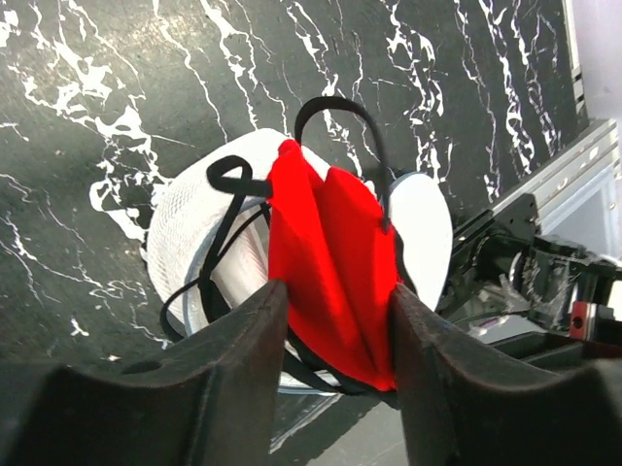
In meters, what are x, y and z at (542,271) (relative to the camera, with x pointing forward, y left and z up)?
(0.385, -0.222, -0.037)

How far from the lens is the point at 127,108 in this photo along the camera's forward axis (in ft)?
0.977

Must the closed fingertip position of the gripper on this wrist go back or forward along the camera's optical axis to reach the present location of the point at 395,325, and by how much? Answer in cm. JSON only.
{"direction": "back", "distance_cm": 2.9}

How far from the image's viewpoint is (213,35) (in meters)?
0.312

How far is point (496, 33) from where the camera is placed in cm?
43.5

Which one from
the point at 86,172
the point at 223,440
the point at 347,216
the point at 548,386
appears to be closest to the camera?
the point at 548,386

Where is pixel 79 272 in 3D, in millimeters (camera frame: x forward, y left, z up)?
(305, 162, -28)

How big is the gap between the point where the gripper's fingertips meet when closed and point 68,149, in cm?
23.0

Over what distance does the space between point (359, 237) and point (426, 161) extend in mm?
329

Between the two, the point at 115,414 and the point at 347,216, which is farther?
the point at 347,216

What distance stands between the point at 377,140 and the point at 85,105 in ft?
0.765

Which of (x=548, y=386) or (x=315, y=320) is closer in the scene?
(x=548, y=386)

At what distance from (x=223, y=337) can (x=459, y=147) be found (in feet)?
1.351

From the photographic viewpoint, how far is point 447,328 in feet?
0.310

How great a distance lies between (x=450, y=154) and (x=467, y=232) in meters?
0.095

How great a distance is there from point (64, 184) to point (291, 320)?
8.60 inches

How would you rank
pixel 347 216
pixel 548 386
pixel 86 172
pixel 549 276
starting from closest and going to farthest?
1. pixel 548 386
2. pixel 347 216
3. pixel 86 172
4. pixel 549 276

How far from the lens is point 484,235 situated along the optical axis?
1.566 feet

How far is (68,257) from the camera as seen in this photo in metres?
0.300

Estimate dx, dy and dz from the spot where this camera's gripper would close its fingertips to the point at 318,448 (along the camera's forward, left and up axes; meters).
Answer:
(0.292, 0.001, -0.209)

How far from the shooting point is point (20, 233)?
0.936 feet

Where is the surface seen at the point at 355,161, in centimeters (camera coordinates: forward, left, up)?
(38.8, -4.2, 6.6)

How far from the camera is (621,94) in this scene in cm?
52.7

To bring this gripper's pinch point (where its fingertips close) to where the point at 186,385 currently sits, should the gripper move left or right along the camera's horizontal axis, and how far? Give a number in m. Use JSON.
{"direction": "left", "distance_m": 0.025}

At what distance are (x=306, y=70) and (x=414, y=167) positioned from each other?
5.80 inches

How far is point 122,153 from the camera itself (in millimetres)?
302

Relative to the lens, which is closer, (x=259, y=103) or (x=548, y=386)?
(x=548, y=386)
